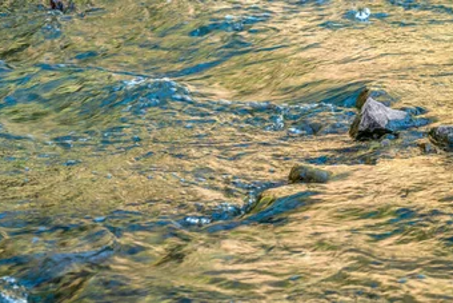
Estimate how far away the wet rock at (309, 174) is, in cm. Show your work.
Edges: (288, 173), (332, 174)
True span ~ 26.9 cm
Span in pixels = sqrt((332 - 288)**2 + (174 - 173)**2) = 44 px
Focal length ~ 810 px
Distance from the camera = focal length * true span / span in pixels = 810 * 26.9 / 44 = 495.2 cm
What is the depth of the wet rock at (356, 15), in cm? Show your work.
Edges: (345, 16), (371, 13)
True span ~ 32.8 cm
Span in pixels = sqrt((371 - 345)**2 + (16 - 13)**2) = 26 px
Distance from the camera = focal length * true span / span in pixels = 810 * 32.8 / 26 = 1021.8 cm
